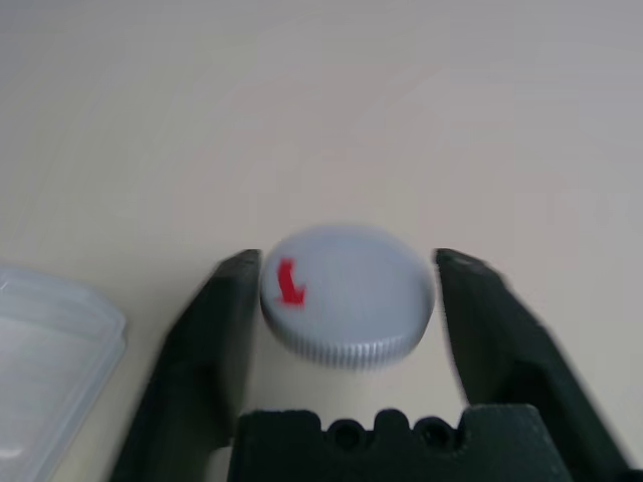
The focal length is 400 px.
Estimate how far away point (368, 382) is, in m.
0.198
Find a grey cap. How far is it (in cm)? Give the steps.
Location: (349, 293)
Edges: (260, 287), (433, 304)
Apparent size = sqrt((433 - 260)^2 + (304 - 287)^2) = 174 px
Real size ≈ 4.9 cm
Depth = focal length * real size / apparent size = 400 * 4.9 / 174 = 11.3 cm
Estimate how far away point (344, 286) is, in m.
0.109
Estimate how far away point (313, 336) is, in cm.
9.8
